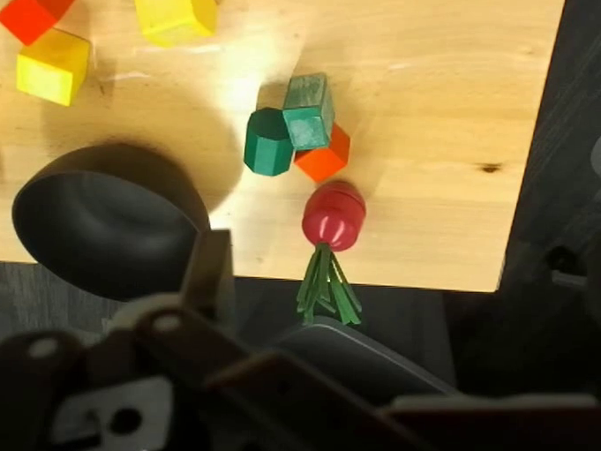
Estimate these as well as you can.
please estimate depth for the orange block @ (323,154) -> In this image, the depth of the orange block @ (323,154) is roughly 49.1 centimeters.
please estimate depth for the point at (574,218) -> In this image, the depth of the point at (574,218) is roughly 158.9 centimeters.
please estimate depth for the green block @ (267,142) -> In this image, the depth of the green block @ (267,142) is roughly 48.2 centimeters.
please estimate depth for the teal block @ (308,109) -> In this image, the depth of the teal block @ (308,109) is roughly 45.1 centimeters.
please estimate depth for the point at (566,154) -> In this image, the depth of the point at (566,154) is roughly 147.0 centimeters.
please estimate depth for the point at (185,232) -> In this image, the depth of the point at (185,232) is roughly 63.1 centimeters.
